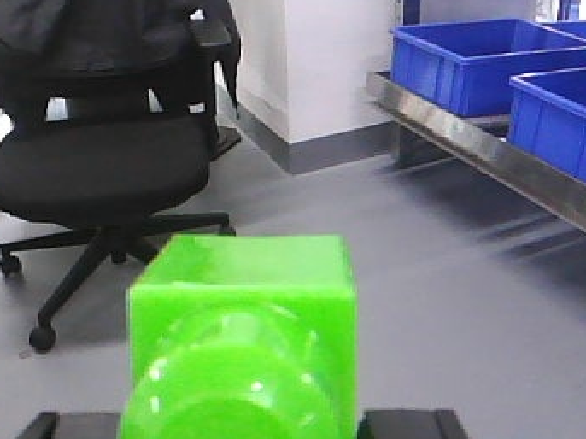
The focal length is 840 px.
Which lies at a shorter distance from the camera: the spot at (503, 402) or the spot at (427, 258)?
the spot at (503, 402)
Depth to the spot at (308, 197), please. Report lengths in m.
2.54 m
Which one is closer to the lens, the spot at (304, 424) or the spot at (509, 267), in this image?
the spot at (304, 424)
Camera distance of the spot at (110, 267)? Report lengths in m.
2.25 m
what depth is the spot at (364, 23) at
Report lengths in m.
2.50 m
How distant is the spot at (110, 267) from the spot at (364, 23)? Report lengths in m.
1.01 m
